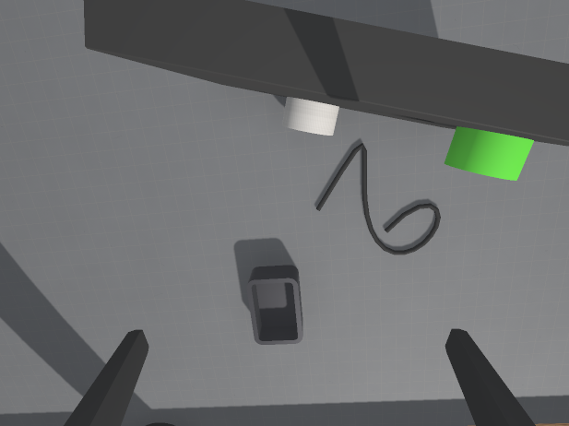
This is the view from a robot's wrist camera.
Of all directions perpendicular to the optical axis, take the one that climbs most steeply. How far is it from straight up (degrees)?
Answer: 72
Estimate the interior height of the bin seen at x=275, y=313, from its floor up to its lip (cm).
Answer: 2.5
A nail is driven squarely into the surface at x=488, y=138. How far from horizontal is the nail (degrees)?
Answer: 57
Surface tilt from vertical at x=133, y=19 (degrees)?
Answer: 90
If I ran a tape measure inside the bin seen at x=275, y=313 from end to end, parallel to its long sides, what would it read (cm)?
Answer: 7.4
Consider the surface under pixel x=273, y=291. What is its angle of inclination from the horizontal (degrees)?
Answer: 0
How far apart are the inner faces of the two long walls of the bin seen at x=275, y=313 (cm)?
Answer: 4.5
